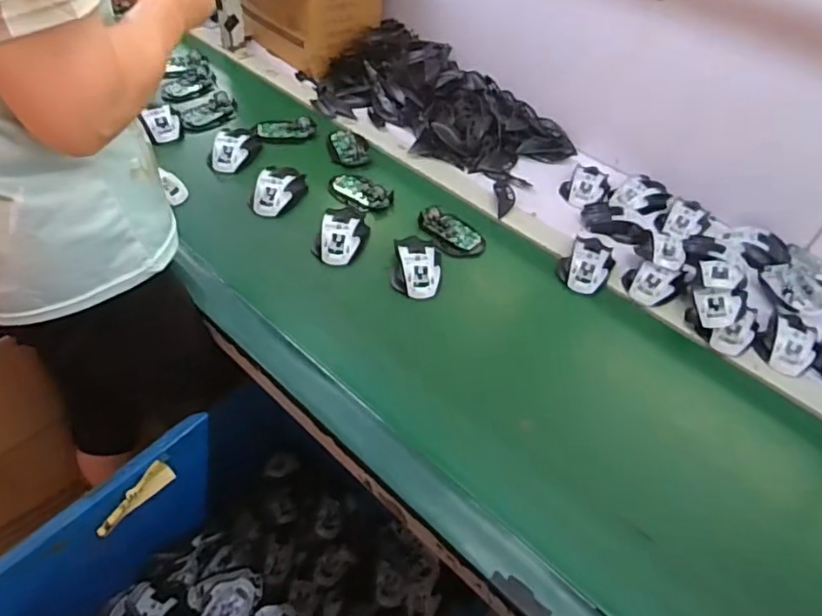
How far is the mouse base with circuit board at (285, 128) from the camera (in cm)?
106.8
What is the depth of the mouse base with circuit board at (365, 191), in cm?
96.4
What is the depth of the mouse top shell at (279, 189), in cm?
93.5
